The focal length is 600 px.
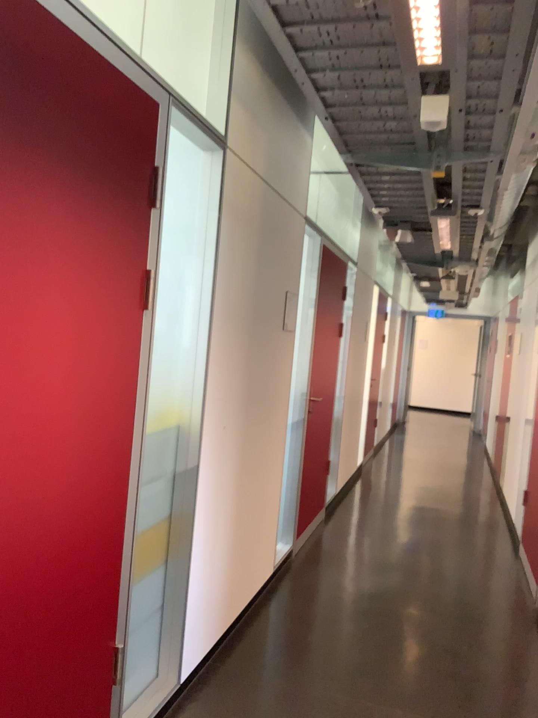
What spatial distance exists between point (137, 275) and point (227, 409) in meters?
0.96

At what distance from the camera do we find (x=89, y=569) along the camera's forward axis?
5.43 ft

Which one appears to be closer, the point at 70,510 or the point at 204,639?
the point at 70,510

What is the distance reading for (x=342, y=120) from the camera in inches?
94.6

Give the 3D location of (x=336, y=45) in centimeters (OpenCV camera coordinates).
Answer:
(20, -92, 178)

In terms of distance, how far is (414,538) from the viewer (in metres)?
4.53

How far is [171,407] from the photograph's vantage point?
7.30ft

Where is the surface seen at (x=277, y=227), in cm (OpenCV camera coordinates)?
(4, -65, 301)

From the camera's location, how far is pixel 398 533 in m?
4.62

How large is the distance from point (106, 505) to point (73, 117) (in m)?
1.03

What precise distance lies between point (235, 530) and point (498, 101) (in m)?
2.11

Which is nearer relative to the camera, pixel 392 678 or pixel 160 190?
pixel 160 190

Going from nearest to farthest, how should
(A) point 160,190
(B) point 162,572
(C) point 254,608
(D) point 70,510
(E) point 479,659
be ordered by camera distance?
(D) point 70,510 < (A) point 160,190 < (B) point 162,572 < (E) point 479,659 < (C) point 254,608

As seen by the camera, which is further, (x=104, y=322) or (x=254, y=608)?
(x=254, y=608)

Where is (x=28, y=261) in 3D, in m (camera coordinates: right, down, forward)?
(-0.52, -0.21, 1.29)

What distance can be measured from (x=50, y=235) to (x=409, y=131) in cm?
158

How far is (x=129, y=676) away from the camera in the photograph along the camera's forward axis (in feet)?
6.93

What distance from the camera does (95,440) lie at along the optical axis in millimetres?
1619

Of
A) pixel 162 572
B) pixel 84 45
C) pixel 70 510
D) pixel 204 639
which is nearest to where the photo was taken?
pixel 84 45

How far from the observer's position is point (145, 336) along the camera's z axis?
1817 millimetres

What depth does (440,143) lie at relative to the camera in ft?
8.05

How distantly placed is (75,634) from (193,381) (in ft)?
3.15

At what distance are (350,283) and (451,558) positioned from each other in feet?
7.26
